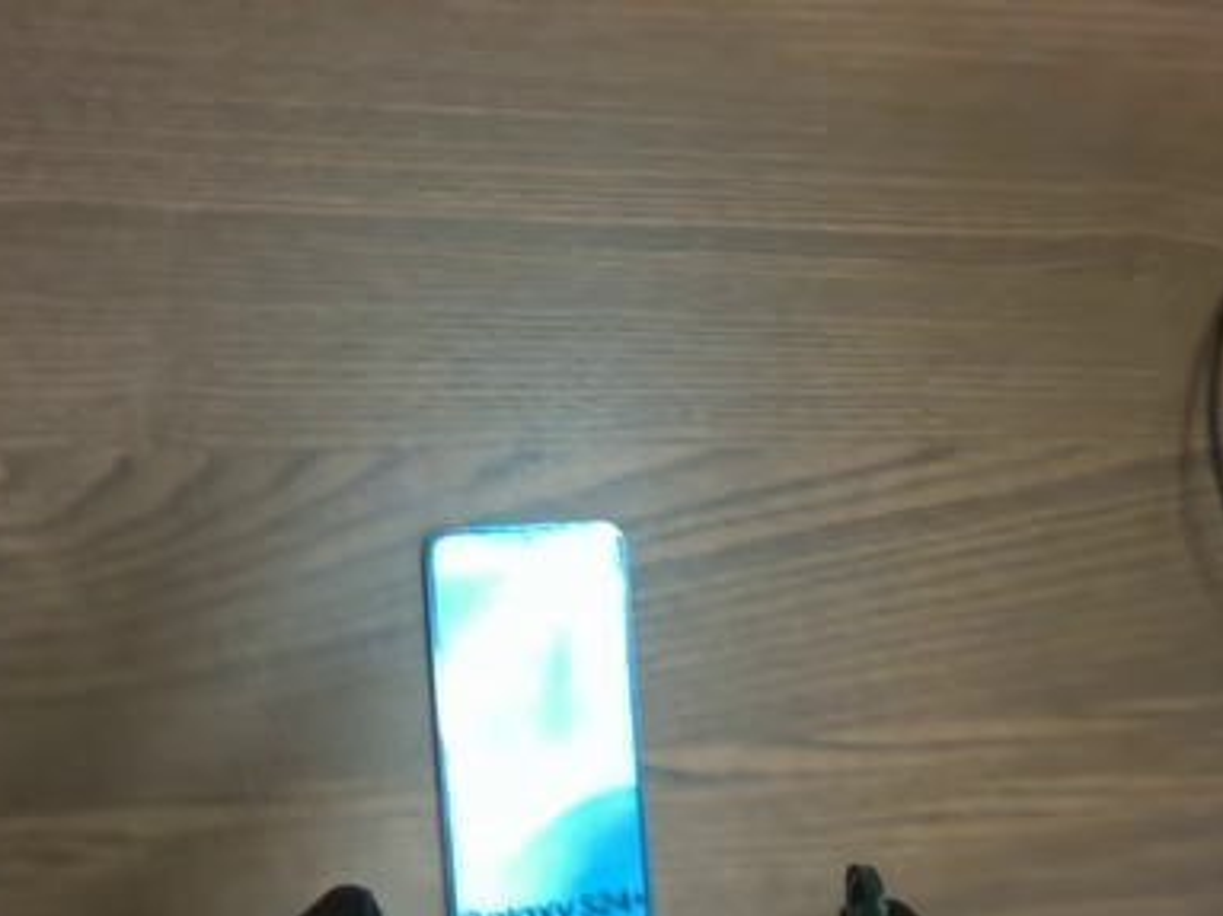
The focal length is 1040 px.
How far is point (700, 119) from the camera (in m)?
0.436
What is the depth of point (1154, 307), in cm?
49.4
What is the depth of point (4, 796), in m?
0.347
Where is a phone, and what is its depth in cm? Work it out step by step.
Position in the image: (528, 585)
Endpoints: (438, 745), (636, 732)
Apparent size = √((636 − 438)² + (745 − 732)²) = 198 px
Actual size ≈ 7.5 cm
Distance from the camera = focal length × actual size ÷ apparent size = 1040 × 7.5 ÷ 198 = 39.4 cm
